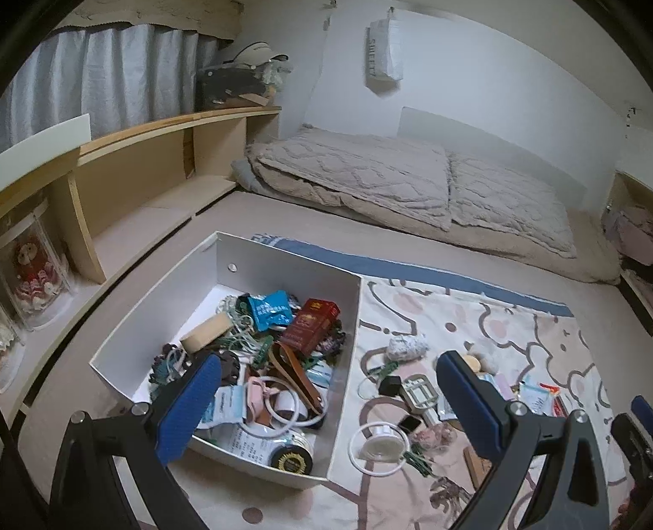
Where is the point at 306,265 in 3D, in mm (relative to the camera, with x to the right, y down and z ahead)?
(-32, 1, 414)

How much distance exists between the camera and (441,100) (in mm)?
900

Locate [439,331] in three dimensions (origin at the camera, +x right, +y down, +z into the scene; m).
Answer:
(0.220, 0.127, 0.461)

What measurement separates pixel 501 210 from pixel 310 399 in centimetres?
90.7

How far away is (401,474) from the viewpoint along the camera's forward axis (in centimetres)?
23.7

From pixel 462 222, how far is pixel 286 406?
80.2 cm

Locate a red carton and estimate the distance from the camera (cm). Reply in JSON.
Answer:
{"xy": [310, 328], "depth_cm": 35.2}

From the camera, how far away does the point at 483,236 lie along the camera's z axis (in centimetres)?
79.3

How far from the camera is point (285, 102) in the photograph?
1.050m

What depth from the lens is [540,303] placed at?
1.821 ft

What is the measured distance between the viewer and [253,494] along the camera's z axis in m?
0.197

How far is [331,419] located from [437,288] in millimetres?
397

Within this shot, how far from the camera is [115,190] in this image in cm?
57.1

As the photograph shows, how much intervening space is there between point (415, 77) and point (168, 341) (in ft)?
4.125

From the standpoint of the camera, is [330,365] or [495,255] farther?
[495,255]

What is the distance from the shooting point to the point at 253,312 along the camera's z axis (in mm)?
384

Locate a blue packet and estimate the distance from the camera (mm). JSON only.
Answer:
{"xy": [268, 309], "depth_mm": 387}

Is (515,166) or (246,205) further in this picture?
(515,166)

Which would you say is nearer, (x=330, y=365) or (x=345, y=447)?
(x=345, y=447)
